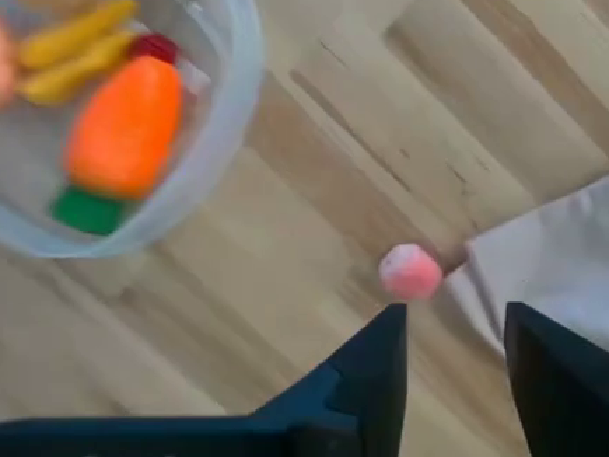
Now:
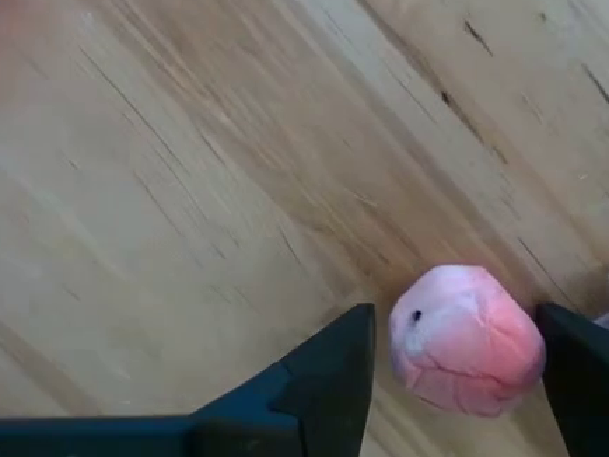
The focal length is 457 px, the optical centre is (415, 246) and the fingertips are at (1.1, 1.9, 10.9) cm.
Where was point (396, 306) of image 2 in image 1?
[381, 260]
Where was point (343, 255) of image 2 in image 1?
[357, 244]
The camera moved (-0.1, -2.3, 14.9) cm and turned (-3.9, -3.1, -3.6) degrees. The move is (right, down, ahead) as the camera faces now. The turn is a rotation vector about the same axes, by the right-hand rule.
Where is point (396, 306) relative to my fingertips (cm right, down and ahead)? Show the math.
Match in image 1: (381, 260)
Lens distortion: small
With the camera's turn undone = (381, 260) rotated by (3.9, 3.1, 3.6) degrees = (406, 228)
Parallax in y = 228 − 306 = -78 px
Pixels from centre = 228 − 246 = -18 px
Depth = (focal length × move down − pixels from centre × move ahead) / parallax = (457 × (-2.3) − (-18) × 14.9) / (-78) = (-1051.1 − (-268.2)) / (-78) = -782.9 / (-78) = 10.0 cm
Right of the camera = (x − centre x) × depth / focal length = (396 − 415) × 10.0 / 457 = -0.4 cm
Down from the camera = (y − centre y) × depth / focal length = (306 − 246) × 10.0 / 457 = 1.3 cm
From the fingertips = (right, down, depth) − fingertips = (-0.4, 1.3, 10.0) − (1.1, 1.9, 10.9) = (-1.5, -0.6, -0.9) cm
If I closed now, would that point be between the fingertips? yes
